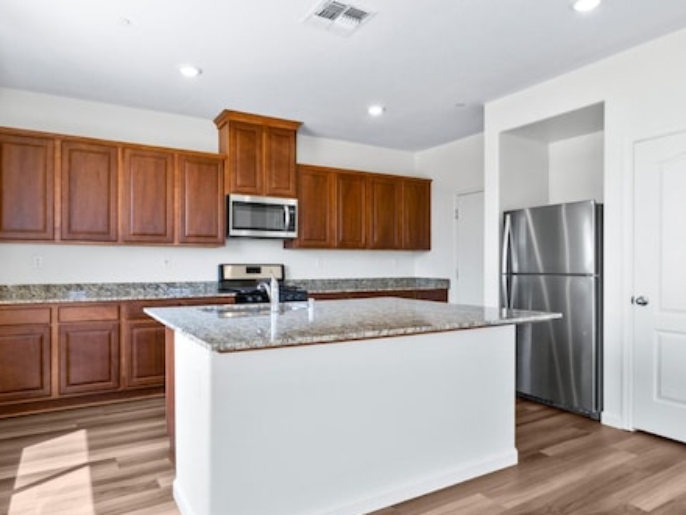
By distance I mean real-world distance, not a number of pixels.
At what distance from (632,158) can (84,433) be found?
4.08m

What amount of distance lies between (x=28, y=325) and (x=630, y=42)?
15.1ft

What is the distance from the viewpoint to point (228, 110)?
440 cm

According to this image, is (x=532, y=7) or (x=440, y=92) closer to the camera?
(x=532, y=7)

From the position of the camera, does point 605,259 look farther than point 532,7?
Yes

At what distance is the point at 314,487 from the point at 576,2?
2.81m

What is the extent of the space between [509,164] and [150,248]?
10.8 feet

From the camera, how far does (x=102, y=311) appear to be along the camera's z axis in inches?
149

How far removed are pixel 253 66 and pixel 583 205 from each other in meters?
2.57

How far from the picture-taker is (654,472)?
2.57 m

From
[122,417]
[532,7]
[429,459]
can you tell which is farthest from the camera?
[122,417]

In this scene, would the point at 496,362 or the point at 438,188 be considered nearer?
the point at 496,362

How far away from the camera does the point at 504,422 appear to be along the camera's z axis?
2.64m

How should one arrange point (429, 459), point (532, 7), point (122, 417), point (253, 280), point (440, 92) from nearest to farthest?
point (429, 459)
point (532, 7)
point (122, 417)
point (440, 92)
point (253, 280)

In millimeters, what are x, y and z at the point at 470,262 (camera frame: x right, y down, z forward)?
(1421, 72, 5452)

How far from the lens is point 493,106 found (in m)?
4.24

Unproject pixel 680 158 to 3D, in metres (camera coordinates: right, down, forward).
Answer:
(2.07, -0.60, 3.05)

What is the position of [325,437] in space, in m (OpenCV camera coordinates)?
(-0.08, 0.77, 2.01)

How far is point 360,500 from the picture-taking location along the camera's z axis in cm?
208

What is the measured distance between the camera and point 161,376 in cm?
399

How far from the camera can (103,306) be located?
380 cm

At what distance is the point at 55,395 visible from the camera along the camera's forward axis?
3.57 meters

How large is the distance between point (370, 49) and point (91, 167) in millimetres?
2415
